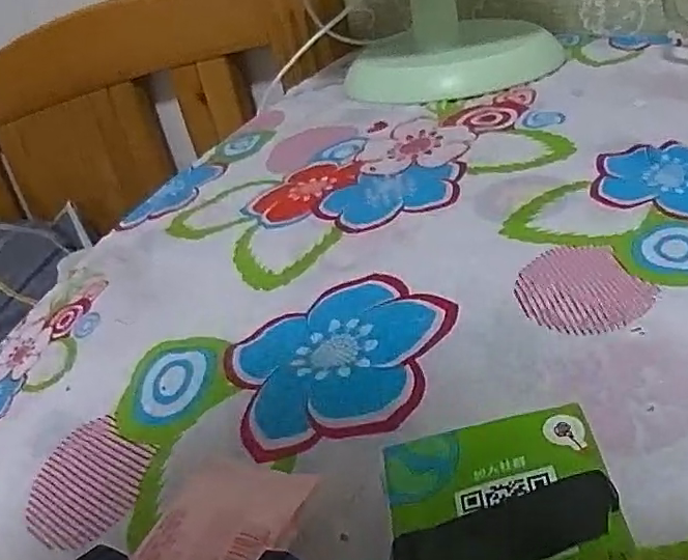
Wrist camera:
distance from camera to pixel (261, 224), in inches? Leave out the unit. 13.1
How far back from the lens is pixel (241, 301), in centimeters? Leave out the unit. 27.7
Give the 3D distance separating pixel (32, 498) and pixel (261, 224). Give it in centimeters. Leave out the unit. 17.6
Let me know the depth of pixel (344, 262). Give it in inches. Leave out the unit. 11.0
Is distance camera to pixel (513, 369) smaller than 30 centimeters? yes
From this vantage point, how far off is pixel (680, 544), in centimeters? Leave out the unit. 12.9
